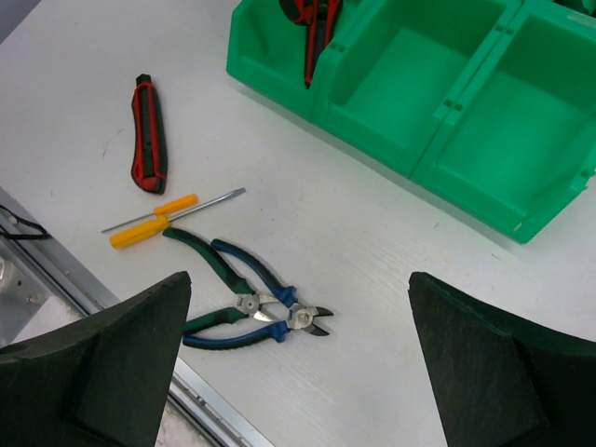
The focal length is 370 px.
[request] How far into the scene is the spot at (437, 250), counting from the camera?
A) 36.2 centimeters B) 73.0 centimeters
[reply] A) 36.2 centimeters
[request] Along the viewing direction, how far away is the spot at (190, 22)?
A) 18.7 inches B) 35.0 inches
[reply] A) 18.7 inches
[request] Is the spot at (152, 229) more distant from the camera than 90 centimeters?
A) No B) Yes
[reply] A) No
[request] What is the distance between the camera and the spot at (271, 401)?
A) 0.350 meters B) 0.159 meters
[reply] A) 0.350 meters
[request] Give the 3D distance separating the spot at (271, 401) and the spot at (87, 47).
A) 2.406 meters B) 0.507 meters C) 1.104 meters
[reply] B) 0.507 meters
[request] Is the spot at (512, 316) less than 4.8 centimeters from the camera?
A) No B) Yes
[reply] A) No
